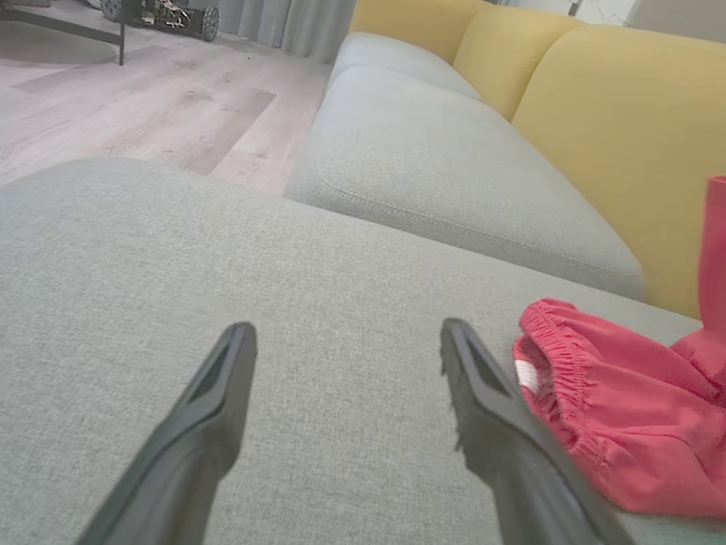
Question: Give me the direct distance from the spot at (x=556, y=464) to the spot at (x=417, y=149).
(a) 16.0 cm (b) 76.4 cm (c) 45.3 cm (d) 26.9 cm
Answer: (b)

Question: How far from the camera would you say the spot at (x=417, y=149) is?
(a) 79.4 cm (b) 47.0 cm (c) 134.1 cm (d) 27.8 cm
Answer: (a)

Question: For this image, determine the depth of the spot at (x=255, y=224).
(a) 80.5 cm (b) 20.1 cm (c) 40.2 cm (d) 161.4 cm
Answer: (c)

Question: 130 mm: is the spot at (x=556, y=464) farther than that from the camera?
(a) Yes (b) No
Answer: (b)

